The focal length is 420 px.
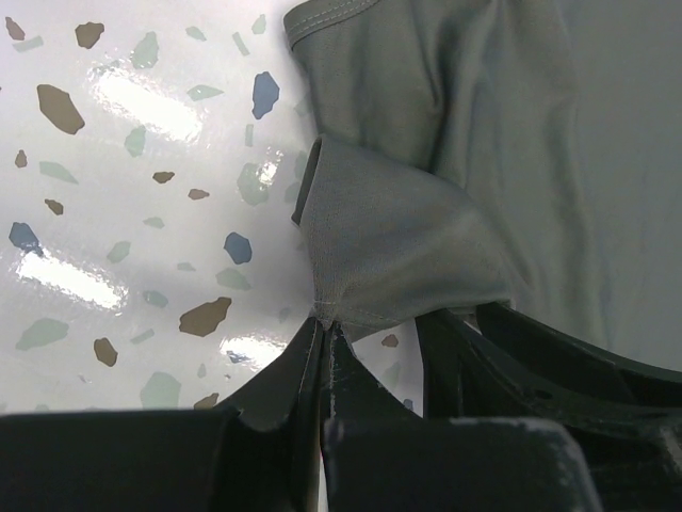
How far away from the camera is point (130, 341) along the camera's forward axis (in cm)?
19.0

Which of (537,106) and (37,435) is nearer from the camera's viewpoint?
(37,435)

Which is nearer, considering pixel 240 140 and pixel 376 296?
pixel 376 296

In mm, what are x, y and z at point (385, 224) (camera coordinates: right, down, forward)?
(16, -15, 175)

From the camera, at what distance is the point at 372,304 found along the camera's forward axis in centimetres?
17.4

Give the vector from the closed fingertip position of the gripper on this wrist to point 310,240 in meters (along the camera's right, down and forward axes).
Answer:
(-0.007, -0.032, 0.021)

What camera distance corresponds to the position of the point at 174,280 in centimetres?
19.3

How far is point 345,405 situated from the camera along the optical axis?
0.076m

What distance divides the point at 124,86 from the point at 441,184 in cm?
14.5

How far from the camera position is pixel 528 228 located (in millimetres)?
253

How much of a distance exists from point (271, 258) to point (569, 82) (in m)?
0.195

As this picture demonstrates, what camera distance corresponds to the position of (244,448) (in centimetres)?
4.2

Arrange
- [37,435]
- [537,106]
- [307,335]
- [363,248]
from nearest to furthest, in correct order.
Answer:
[37,435], [307,335], [363,248], [537,106]

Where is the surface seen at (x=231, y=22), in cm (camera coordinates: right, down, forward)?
(-5.3, -10.7, 18.7)

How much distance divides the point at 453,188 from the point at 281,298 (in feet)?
0.327

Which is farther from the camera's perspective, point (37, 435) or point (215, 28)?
point (215, 28)

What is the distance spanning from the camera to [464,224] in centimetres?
18.9

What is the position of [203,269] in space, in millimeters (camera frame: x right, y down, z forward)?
(-69, 5, 196)

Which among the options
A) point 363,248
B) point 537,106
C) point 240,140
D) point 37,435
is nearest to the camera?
point 37,435

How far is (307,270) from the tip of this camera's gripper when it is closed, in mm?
68

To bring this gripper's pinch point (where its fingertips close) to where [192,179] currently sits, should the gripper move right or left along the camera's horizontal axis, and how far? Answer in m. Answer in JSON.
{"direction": "left", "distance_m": 0.063}

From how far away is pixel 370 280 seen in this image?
171 mm

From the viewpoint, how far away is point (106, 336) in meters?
0.186

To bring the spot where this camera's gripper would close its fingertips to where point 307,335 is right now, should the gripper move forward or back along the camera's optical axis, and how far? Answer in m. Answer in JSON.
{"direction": "back", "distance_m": 0.025}

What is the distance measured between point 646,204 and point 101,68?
0.332 metres

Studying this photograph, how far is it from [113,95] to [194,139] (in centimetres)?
3.6

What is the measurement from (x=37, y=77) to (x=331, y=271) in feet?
0.468
